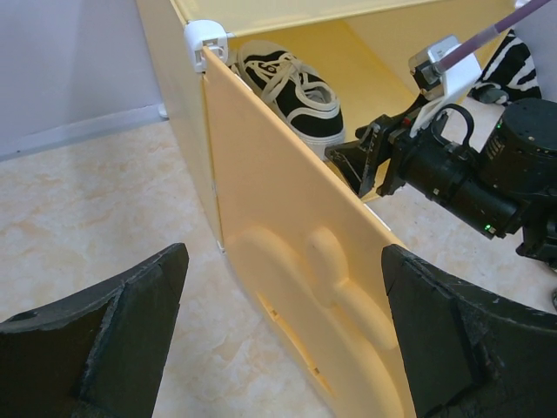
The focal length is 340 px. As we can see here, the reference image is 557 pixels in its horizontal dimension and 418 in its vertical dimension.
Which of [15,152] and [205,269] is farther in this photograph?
[15,152]

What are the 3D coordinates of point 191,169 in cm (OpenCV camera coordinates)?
(-14.8, -6.5, 55.2)

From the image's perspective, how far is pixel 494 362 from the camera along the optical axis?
0.218 ft

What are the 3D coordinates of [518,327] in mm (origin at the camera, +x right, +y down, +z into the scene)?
(43, 21, 61)

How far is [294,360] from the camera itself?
1.500ft

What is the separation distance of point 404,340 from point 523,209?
223 mm

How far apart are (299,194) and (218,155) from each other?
12.2cm

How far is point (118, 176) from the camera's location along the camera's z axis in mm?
599

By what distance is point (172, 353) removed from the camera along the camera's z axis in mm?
456

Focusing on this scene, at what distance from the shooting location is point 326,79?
1.770 ft

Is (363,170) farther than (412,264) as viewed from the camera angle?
Yes

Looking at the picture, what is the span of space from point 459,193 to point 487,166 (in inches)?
1.50

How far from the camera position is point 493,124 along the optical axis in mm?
757

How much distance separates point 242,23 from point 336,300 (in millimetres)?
211

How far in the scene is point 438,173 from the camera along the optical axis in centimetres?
30.6

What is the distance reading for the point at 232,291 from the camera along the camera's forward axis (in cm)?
50.8

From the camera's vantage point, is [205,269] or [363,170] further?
[205,269]

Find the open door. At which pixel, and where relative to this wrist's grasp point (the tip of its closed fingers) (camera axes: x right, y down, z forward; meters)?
[287, 261], offset (0.003, 0.023, 0.129)
